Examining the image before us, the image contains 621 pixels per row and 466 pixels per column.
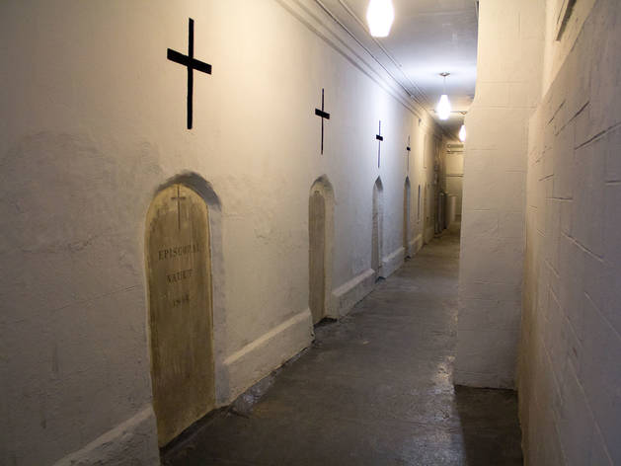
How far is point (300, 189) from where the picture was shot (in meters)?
6.21

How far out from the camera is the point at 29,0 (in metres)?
2.67

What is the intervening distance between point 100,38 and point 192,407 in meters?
2.92

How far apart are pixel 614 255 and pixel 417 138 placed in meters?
14.0

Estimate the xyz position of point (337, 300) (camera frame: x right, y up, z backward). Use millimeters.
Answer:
(397, -1007, -7609)

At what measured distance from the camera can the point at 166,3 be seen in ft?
12.1

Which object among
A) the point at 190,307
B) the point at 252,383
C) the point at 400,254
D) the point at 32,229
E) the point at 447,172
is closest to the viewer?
the point at 32,229

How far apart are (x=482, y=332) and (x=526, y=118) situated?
2.20 m

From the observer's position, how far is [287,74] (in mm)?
5754

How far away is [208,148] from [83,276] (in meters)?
1.64

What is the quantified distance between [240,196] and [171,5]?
1.76 metres

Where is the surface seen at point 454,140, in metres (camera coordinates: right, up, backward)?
(6.93, 4.44, -24.56)

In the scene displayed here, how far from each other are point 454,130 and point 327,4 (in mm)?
15740

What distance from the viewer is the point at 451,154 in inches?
1000

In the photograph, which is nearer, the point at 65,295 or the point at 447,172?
the point at 65,295

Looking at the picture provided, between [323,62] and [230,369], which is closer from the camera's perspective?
[230,369]

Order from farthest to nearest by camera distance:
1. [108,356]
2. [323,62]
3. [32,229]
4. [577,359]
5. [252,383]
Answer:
1. [323,62]
2. [252,383]
3. [108,356]
4. [32,229]
5. [577,359]

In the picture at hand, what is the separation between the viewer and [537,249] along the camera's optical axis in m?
3.49

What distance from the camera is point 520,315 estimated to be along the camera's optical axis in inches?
203

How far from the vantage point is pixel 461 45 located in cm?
809

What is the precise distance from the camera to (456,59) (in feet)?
29.6

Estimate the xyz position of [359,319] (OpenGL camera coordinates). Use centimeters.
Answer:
(75, -132, -778)

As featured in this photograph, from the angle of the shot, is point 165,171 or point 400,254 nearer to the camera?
point 165,171
